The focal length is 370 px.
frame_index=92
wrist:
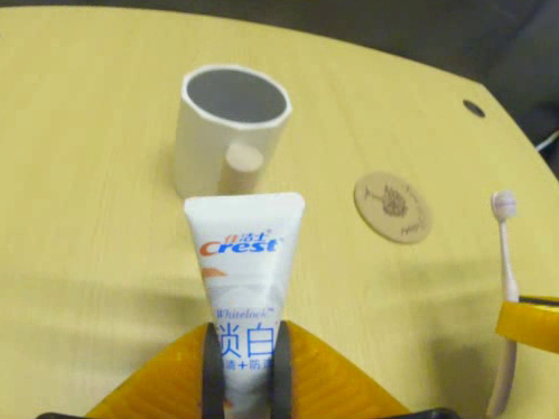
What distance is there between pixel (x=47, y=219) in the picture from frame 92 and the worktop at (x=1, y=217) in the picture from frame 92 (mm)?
44 mm.
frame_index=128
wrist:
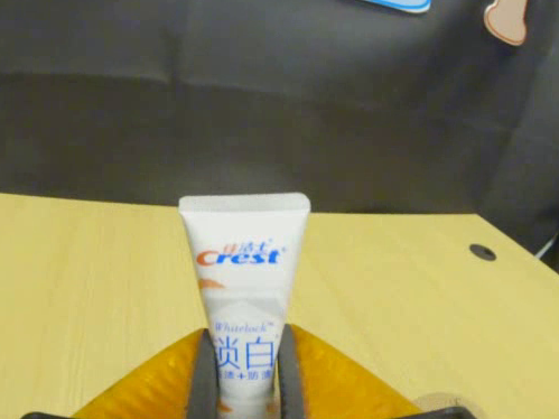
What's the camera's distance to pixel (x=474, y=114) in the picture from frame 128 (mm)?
604 mm.
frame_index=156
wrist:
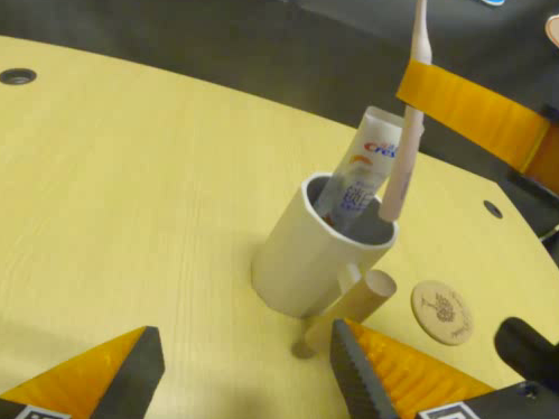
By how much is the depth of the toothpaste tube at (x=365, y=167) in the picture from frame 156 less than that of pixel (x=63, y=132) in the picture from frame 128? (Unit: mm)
214 mm.
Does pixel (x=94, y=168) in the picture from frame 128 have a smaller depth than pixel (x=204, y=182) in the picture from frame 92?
No.
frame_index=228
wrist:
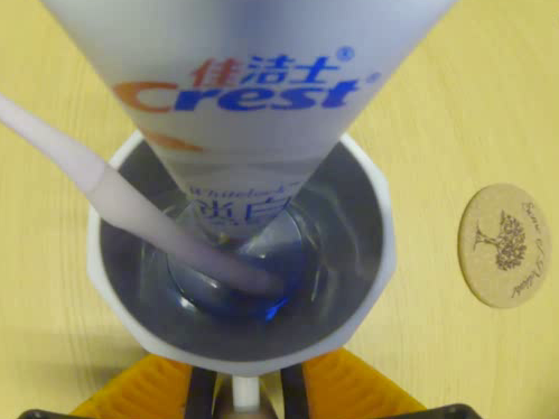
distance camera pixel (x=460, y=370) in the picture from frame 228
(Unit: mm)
204 mm.
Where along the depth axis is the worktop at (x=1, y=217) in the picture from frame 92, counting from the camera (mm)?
230 mm.
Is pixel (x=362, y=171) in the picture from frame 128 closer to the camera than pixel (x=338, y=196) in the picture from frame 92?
No.
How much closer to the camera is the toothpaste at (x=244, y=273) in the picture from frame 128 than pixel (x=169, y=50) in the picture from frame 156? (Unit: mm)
474 mm.
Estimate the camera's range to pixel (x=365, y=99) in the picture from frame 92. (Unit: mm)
511 mm.
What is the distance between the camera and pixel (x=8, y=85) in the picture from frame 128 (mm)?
392 mm.
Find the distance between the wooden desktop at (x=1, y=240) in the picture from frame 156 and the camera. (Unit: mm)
220 mm.
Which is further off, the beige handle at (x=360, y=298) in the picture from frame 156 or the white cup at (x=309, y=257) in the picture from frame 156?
The white cup.
